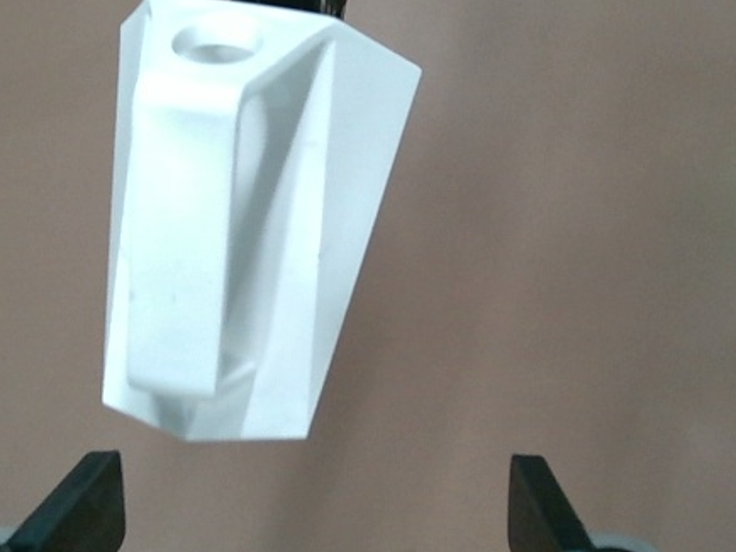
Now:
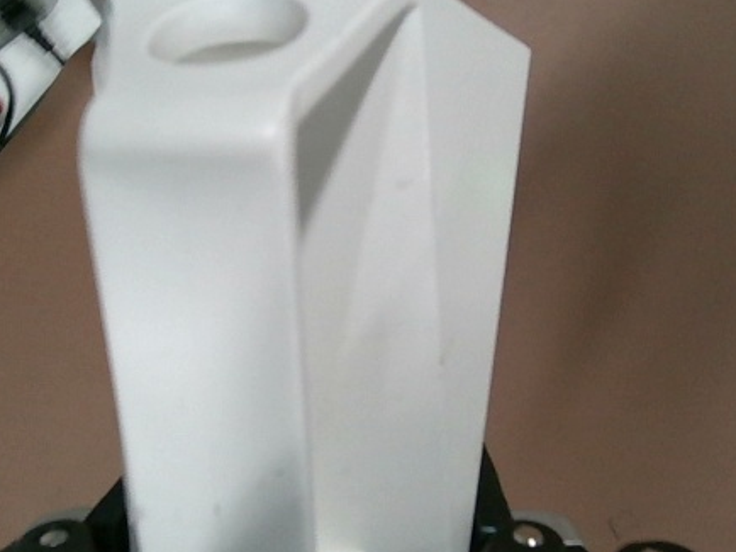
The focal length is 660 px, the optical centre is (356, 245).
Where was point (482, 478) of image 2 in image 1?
on the gripper
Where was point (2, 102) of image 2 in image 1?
out of view
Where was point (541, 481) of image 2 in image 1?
[327, 543]
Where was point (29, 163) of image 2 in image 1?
out of view
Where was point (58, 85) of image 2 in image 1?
out of view
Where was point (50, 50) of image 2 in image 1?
out of view
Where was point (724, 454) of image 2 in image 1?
[494, 474]
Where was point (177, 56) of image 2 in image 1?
moved
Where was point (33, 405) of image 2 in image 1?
out of view
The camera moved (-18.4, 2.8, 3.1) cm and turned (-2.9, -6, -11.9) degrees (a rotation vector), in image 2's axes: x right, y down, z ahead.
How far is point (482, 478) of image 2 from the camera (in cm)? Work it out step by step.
Same point in image 1: it moves with the camera, so can't triangulate
Depth ≈ 13.5 cm
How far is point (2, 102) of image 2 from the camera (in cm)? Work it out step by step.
Same point in image 1: out of view, so can't triangulate
Depth ≈ 63.9 cm
